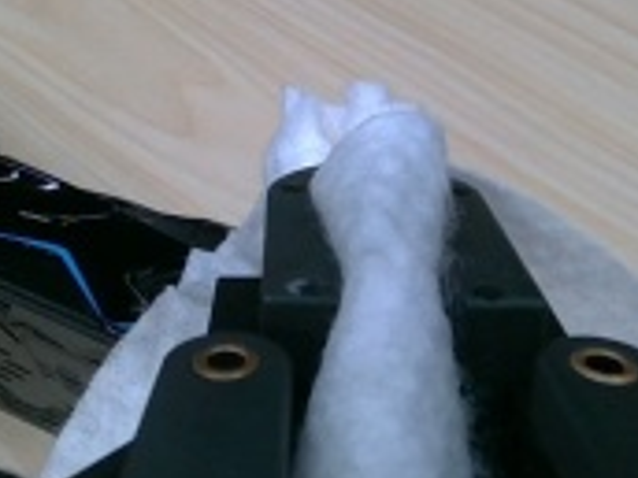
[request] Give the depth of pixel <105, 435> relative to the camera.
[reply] Estimated at 7.1 centimeters.
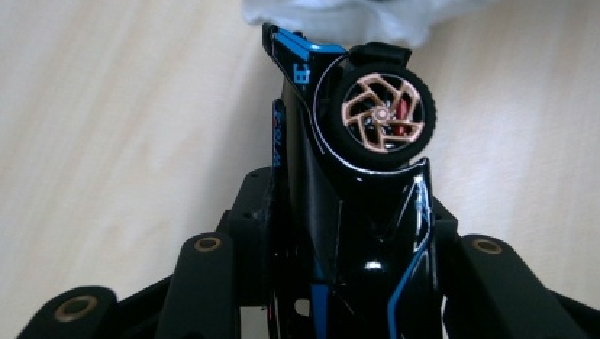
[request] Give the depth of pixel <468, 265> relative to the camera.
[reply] Estimated at 6.4 centimeters.
